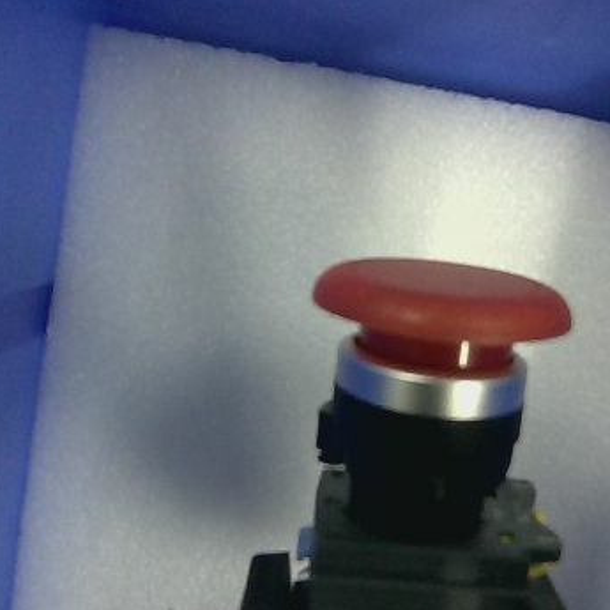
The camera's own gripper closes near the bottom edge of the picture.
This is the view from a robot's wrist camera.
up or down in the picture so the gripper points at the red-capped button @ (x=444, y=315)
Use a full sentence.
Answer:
To point straight at the red-capped button @ (x=444, y=315), the robot's hand shifts in its camera picture up.
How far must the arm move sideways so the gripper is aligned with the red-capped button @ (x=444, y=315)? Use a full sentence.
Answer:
For the fingers to line up with the red-capped button @ (x=444, y=315), the hand should shift 0.5 cm to the right.
